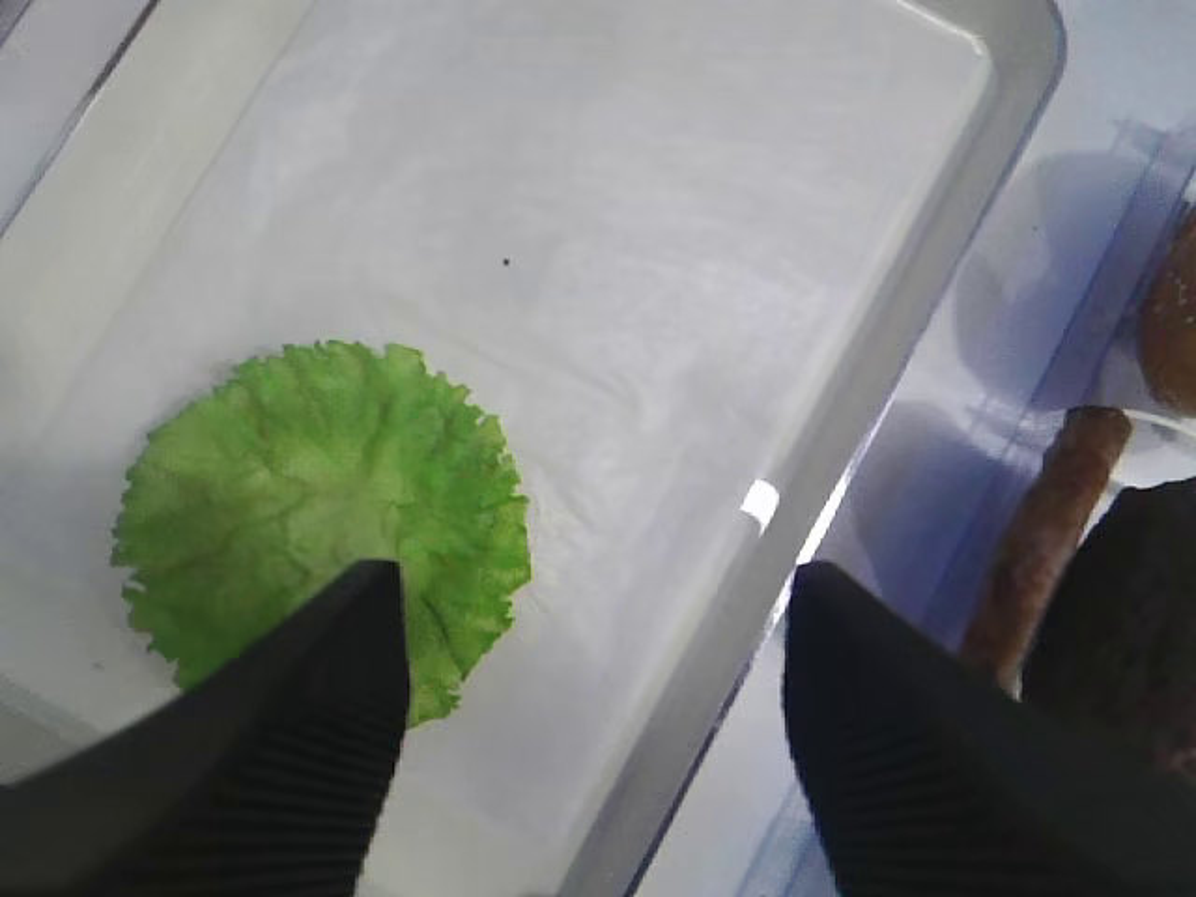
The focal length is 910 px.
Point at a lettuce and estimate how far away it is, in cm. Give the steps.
Position in the image: (333, 456)
Edges: (128, 490), (527, 555)
Span in the image = √((527 - 128)² + (555 - 490)²) = 404 px
True span ≈ 11.4 cm
Distance from the camera = focal length · true span / span in the image = 910 · 11.4 / 404 = 25.7 cm
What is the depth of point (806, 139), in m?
0.307
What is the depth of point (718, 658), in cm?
28.7
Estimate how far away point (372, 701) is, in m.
0.106
